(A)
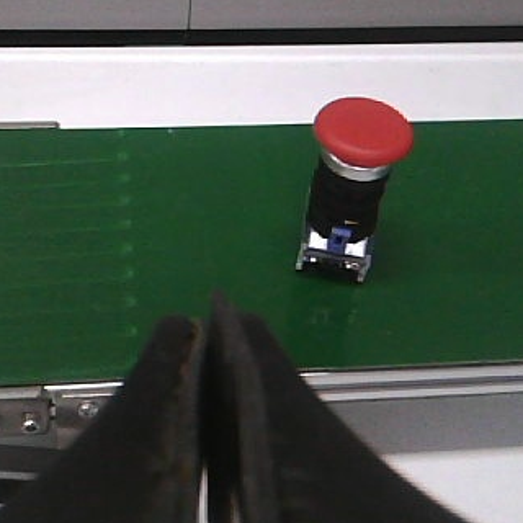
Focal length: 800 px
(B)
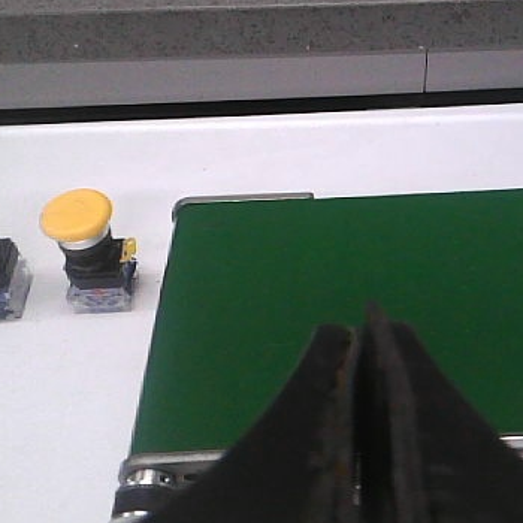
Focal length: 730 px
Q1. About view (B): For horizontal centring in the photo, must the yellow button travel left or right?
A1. right

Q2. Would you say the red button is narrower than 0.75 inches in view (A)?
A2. no

